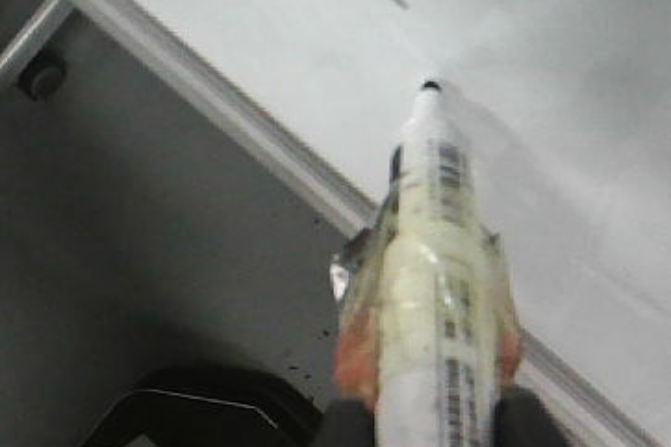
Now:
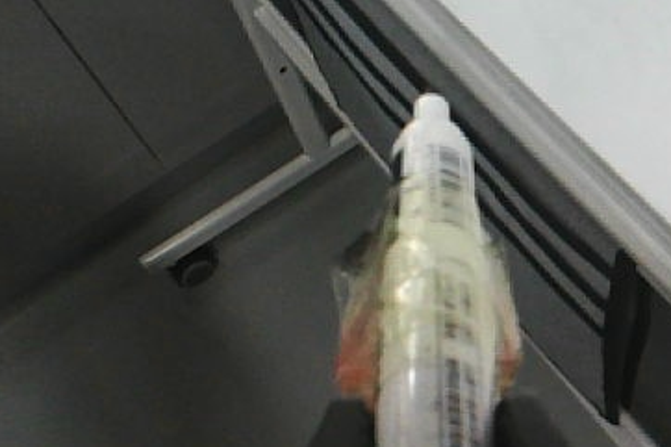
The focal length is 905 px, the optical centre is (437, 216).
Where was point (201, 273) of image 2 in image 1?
[50, 81]
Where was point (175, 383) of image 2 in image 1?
[69, 198]
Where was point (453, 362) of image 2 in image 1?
moved
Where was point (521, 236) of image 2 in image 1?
hidden
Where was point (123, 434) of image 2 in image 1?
[37, 261]
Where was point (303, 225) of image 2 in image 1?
hidden
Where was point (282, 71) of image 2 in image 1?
out of view
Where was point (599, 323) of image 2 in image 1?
hidden
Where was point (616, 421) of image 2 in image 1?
hidden
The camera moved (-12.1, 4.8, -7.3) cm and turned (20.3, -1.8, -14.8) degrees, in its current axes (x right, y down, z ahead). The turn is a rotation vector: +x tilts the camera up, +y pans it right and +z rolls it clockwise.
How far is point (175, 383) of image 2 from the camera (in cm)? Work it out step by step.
Same point in image 1: (69, 198)
Lens distortion: small
Corrected for the turn = (69, 198) rotated by (-20.3, 1.8, 14.8) degrees = (63, 429)
Disparity in x = 63 - 175 = -112 px
Pixels from centre = 63 - 437 = -374 px
Depth = (focal length * move right - pixels from centre * move ahead) / disparity = (905 * (-12.1) - (-374) * (-7.3)) / (-112) = (-10950.5 - 2730.2) / (-112) = -13680.7 / (-112) = 122.1 cm
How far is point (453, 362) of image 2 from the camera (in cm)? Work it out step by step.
Same point in image 1: it moved, so can't triangulate
Estimated depth: about 11.2 cm
